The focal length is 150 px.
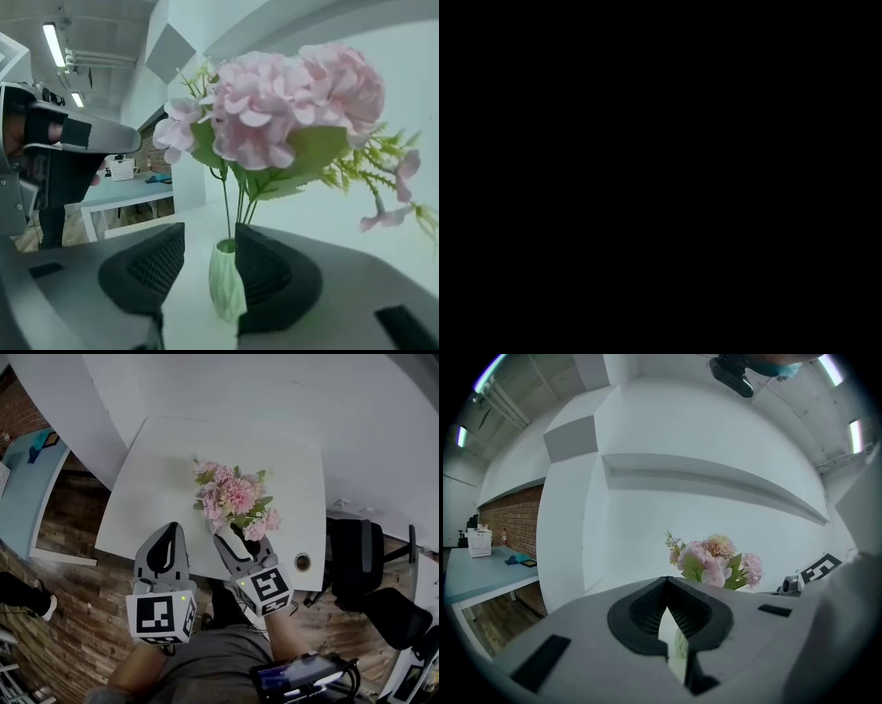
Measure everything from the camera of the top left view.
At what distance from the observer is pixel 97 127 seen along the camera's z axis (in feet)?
0.296

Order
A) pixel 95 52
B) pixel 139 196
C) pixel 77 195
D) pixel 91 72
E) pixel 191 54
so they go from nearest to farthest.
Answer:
pixel 77 195
pixel 191 54
pixel 139 196
pixel 95 52
pixel 91 72

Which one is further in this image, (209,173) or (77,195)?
(209,173)

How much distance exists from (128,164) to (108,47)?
8.067 feet

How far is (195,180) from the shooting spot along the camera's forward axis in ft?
2.239

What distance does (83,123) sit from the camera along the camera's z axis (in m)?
0.080

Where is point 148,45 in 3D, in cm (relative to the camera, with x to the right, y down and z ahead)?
(-45.3, -82.9, 65.9)

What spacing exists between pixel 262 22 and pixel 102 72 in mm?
3686

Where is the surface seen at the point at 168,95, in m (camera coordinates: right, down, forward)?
(-0.335, -0.519, 0.833)

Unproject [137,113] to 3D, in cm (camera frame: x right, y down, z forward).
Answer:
(-124.4, -90.5, 188.6)

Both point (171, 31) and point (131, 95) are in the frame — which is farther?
point (131, 95)

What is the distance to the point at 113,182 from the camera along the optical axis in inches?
46.16

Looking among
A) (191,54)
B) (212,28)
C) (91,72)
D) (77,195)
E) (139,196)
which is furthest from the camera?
(91,72)

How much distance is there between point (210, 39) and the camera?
487 mm

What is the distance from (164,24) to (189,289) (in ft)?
3.231

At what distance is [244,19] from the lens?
35.5 centimetres

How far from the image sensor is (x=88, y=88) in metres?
2.525

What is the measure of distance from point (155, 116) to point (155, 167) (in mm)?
703

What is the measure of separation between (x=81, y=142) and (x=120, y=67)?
3337 millimetres

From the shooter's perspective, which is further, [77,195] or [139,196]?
[139,196]

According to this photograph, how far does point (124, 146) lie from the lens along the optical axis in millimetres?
117

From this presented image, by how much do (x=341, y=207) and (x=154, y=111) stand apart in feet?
4.953

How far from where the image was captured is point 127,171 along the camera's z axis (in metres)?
1.334
